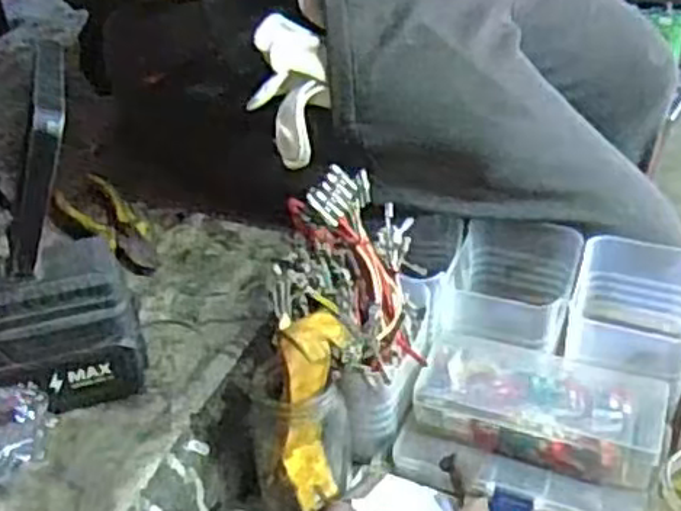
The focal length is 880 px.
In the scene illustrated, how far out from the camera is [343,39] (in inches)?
24.81

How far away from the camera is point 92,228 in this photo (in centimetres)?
70.7

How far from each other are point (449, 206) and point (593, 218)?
0.112 meters

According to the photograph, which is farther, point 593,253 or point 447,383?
point 593,253

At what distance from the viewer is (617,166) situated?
2.330 ft

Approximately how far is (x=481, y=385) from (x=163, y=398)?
0.220 meters

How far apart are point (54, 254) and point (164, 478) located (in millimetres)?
156

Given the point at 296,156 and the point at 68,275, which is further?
the point at 296,156

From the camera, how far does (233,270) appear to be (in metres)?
0.687

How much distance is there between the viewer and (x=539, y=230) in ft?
2.314

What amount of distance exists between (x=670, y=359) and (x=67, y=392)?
398mm

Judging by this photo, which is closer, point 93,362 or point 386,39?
point 93,362

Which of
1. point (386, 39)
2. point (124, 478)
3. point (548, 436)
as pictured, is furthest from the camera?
point (386, 39)

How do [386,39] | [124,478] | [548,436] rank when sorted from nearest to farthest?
[124,478]
[548,436]
[386,39]

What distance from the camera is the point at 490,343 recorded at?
0.642m

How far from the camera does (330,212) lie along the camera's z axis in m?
0.590

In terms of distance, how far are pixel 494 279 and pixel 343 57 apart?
223 mm

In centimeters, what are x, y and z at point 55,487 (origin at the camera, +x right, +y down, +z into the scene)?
(-17.2, 14.0, 52.4)

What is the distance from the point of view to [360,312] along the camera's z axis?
0.602 meters

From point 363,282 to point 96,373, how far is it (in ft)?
0.617

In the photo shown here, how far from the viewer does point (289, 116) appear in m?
0.637

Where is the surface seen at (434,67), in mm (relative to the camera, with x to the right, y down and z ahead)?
(70, -139, 650)

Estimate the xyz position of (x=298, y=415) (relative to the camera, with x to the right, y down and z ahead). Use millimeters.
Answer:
(-26, 98, 536)
